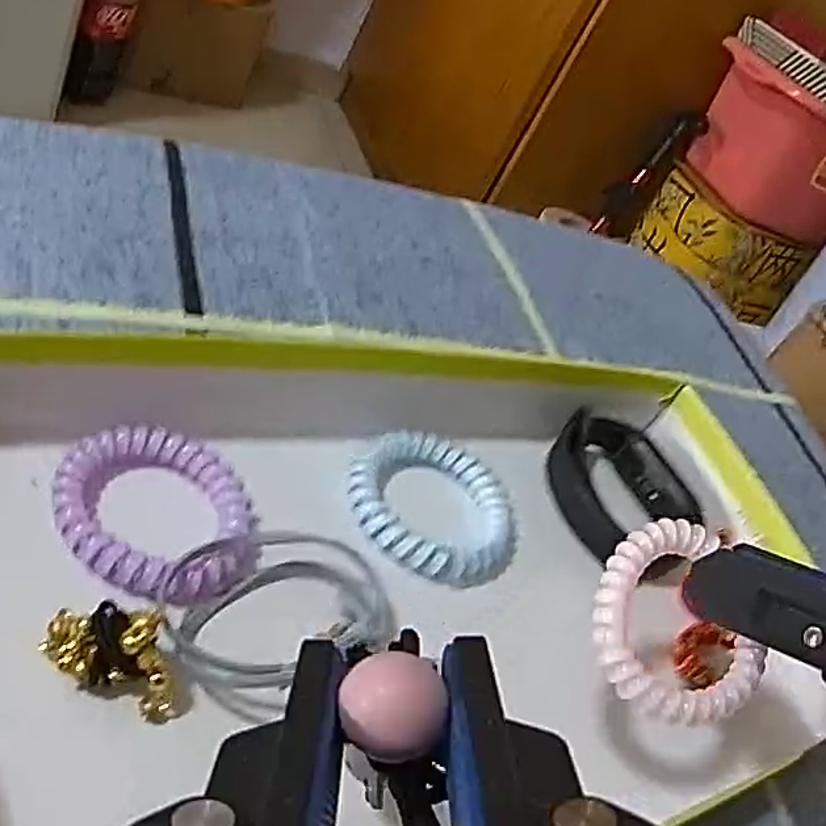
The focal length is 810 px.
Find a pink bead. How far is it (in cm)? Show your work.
Location: (389, 697)
Edge pixels: (393, 650), (393, 760)
Size in pixels = 760 - 650 = 110 px
Real size ~ 1.5 cm
Distance from the camera = focal length * real size / size in pixels = 810 * 1.5 / 110 = 11.0 cm
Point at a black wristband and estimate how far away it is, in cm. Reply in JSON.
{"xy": [645, 472], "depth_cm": 28.6}
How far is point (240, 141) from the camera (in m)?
1.453
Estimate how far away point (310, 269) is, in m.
0.306
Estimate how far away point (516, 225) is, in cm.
41.1
